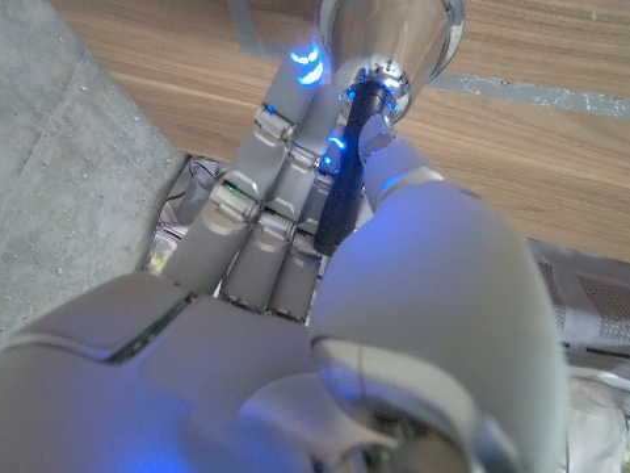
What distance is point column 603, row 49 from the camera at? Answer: Approximately 20.6 centimeters.
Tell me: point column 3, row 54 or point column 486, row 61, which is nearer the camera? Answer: Point column 486, row 61.
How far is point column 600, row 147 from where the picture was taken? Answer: Approximately 27.9 centimeters.
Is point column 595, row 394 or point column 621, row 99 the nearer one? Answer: Point column 621, row 99.
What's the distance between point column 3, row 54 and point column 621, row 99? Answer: Approximately 55.0 centimeters.
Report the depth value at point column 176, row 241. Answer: Approximately 47.9 centimeters.
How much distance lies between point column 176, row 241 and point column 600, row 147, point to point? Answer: Approximately 54.0 centimeters.
